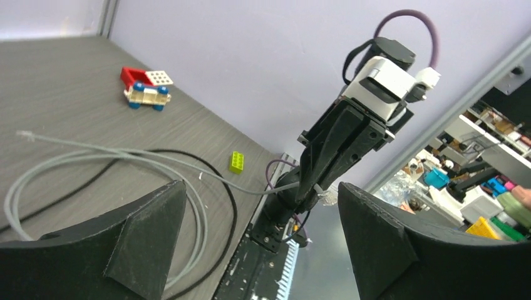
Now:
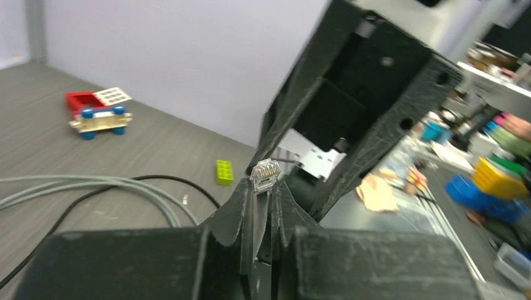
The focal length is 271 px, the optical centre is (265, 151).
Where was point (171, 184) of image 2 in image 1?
[191, 161]
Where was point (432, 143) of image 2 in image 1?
[429, 186]
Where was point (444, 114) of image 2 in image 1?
[446, 162]
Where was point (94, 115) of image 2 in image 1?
[144, 90]
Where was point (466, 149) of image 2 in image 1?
[462, 200]
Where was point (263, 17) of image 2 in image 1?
[299, 41]
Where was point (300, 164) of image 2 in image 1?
hidden
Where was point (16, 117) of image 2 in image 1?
[82, 78]
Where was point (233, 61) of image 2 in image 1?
[265, 71]
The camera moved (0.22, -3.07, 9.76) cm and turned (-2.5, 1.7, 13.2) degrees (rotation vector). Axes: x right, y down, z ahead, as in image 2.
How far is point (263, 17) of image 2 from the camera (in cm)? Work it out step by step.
Match in image 1: (299, 41)
Lens distortion: small
Without the rotation = (299, 41) rotated by (2.5, -1.7, -13.2) degrees = (264, 23)
Shift in y = 23 - 17 = 6 px, too small to triangulate
Depth by eye: about 63.9 cm
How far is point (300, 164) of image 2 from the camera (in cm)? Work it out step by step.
Match in image 1: hidden, so can't triangulate
Depth by eye: about 49.5 cm
